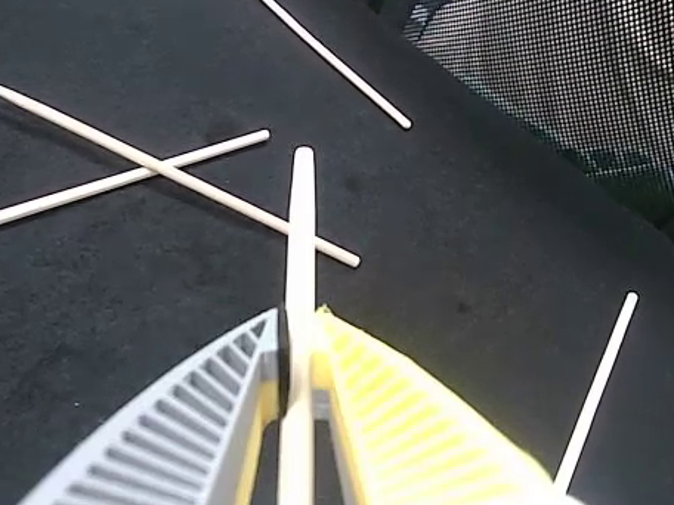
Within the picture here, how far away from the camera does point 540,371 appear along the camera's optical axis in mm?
343

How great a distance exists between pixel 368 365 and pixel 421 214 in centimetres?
27.5

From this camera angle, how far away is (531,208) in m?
0.430

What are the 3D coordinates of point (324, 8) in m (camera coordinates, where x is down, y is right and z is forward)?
(-0.186, -0.010, 0.500)

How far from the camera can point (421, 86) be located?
1.569 ft

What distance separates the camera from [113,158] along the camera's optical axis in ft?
1.078

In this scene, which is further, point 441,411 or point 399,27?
point 399,27

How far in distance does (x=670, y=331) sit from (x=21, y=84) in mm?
385

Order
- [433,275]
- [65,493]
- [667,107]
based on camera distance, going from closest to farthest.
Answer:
1. [65,493]
2. [433,275]
3. [667,107]

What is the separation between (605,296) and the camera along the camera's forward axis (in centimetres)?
40.0

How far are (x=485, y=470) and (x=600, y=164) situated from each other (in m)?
0.516

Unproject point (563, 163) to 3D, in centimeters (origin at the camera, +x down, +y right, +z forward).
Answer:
(-6.4, 16.3, 48.0)

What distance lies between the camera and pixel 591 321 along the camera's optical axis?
0.381 m

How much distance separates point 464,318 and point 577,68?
279 mm

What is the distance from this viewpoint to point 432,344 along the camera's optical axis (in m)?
0.328

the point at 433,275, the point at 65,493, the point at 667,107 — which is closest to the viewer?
the point at 65,493

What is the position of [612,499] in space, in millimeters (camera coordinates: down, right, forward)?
(109, 122, 309)

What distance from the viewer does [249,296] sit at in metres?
0.306

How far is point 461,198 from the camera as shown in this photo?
41.1 cm

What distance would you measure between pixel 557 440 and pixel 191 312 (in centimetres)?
17.7

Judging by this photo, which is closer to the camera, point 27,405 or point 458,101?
point 27,405

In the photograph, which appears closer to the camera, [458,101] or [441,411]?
[441,411]

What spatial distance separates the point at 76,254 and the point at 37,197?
3.6 centimetres
